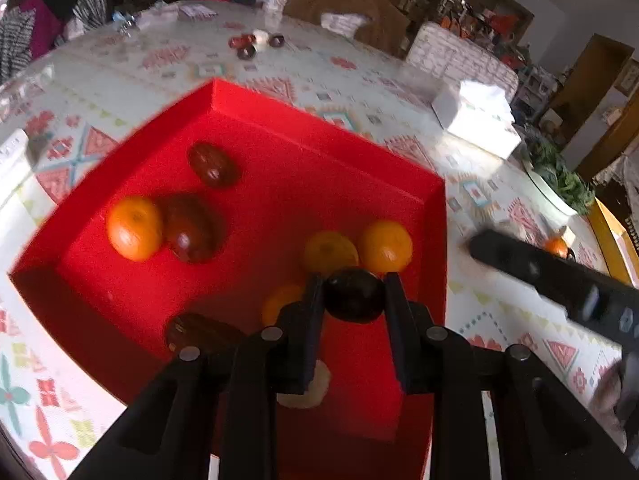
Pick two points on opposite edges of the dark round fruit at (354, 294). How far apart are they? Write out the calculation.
True size ≈ 2.4 cm
Edges: (354, 268), (354, 323)
Apparent size = 323 − 268 = 55 px
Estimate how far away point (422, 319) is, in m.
0.087
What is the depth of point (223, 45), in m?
0.350
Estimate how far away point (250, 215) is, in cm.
17.8
